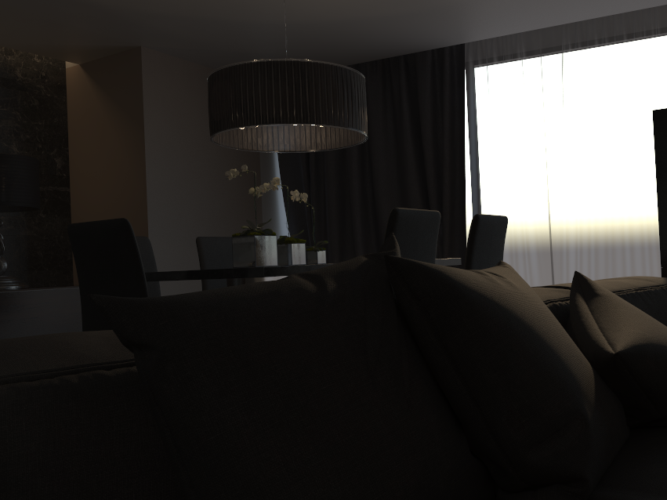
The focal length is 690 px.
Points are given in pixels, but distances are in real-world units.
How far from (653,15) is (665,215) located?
348cm

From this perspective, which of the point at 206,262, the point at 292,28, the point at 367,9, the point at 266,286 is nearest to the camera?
the point at 266,286

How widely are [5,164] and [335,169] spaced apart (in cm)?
262

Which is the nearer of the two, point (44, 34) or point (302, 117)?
point (302, 117)

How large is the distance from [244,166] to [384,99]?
306cm

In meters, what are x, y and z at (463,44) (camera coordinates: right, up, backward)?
(1.10, 1.75, -5.74)

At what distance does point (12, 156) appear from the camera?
202 inches

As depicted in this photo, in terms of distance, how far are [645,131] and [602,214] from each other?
0.73m

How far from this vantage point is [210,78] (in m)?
3.49

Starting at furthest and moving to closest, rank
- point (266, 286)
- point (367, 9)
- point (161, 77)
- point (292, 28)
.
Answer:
point (161, 77) → point (292, 28) → point (367, 9) → point (266, 286)

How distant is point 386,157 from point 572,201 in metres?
1.71

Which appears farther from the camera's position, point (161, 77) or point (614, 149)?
point (161, 77)

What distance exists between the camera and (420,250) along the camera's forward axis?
280 cm

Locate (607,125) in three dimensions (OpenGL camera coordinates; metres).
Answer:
(2.19, 1.01, -5.29)

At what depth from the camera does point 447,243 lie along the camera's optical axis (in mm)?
5871

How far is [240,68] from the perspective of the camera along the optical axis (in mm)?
3308

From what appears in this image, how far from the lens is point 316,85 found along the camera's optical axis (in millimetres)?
3278

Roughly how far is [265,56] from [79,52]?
4.62 ft

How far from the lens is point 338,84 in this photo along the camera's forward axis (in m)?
3.34

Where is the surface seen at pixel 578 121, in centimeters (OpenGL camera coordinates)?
(199, 106, -541)

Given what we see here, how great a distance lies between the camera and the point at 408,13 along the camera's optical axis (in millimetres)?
4830

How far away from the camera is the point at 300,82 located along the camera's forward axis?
10.7 ft
